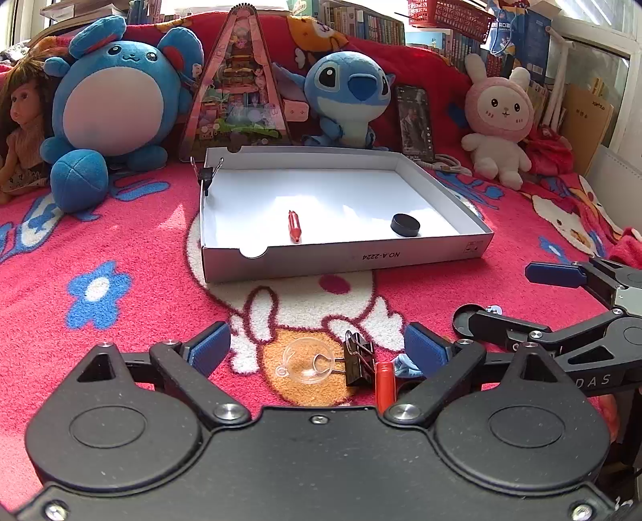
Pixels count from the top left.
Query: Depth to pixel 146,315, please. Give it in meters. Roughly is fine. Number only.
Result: 0.19
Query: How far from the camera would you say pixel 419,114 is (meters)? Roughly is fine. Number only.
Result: 0.54
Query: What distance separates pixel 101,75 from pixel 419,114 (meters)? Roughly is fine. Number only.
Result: 0.57
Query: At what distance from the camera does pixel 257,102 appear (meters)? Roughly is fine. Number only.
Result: 0.40
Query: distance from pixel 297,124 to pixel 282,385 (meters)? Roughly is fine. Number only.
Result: 0.41
